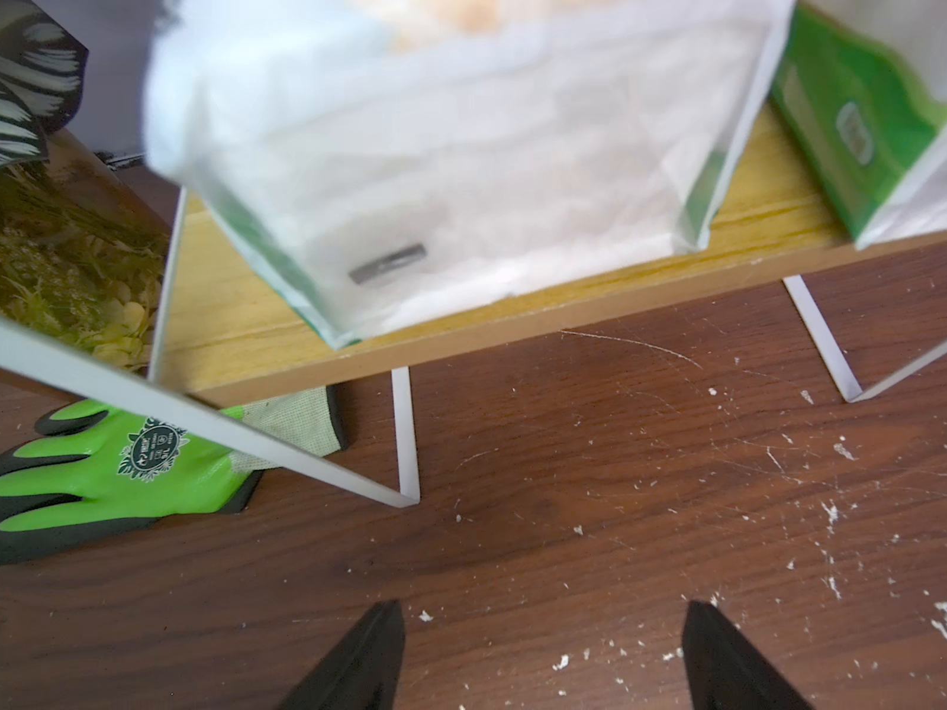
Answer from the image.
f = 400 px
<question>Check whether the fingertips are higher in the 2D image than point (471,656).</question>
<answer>Yes.</answer>
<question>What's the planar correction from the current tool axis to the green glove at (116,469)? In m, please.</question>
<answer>Shift 0.258 meters left and 0.068 meters down.</answer>
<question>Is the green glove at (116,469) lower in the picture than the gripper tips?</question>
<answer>No.</answer>
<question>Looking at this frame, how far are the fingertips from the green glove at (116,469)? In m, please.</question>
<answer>About 0.299 meters from the green glove at (116,469).</answer>
